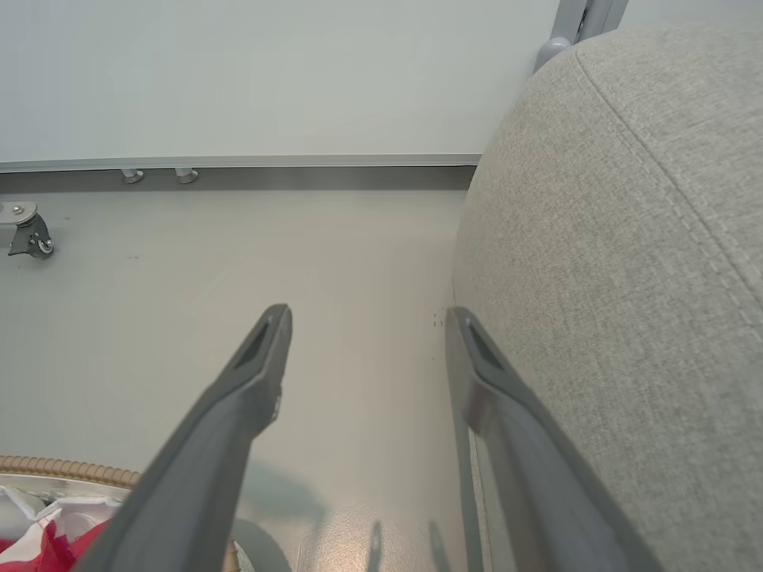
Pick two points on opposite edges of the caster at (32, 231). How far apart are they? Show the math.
True size ≈ 6.7 cm
Opposite edges: (30, 255), (35, 214)
Size in pixels = √((35 − 30)² + (255 − 214)²) = 41 px
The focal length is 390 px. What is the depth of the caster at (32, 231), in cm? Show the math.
Depth = focal length × true size / size in pixels = 390 × 6.7 / 41 = 63.7 cm
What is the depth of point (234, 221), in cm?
67.8
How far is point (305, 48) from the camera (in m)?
0.511
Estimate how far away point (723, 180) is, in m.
0.136
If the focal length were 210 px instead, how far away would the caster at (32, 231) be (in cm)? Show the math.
Depth = focal length × true size / size in pixels = 210 × 6.7 / 41 = 34.3 cm
